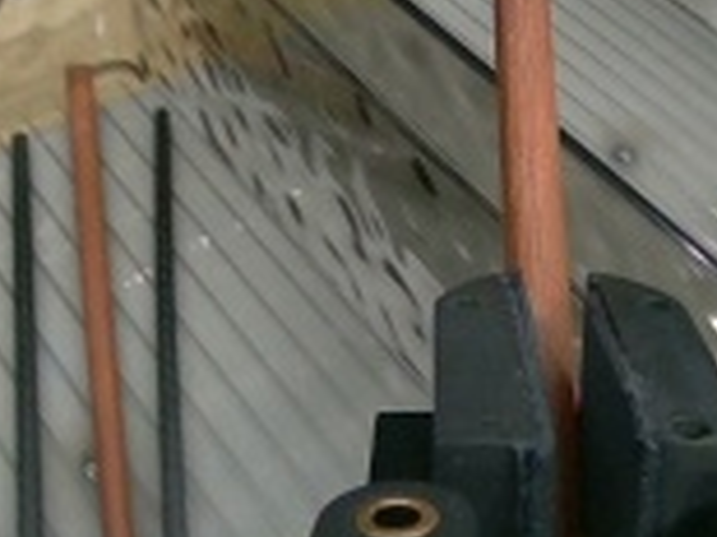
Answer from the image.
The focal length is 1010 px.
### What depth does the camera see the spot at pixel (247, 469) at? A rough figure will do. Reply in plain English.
I'd estimate 24 cm.

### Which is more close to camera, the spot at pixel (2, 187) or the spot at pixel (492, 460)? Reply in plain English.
The spot at pixel (492, 460) is nearer.

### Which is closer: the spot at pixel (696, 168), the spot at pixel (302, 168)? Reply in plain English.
The spot at pixel (302, 168) is nearer the lens.

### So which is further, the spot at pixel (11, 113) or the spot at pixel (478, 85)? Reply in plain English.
The spot at pixel (11, 113) is the more distant one.

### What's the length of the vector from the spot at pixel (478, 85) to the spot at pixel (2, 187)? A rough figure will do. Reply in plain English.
My estimate is 15 cm.

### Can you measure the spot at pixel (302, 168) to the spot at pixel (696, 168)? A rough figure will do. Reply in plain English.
About 13 cm, straight-line.

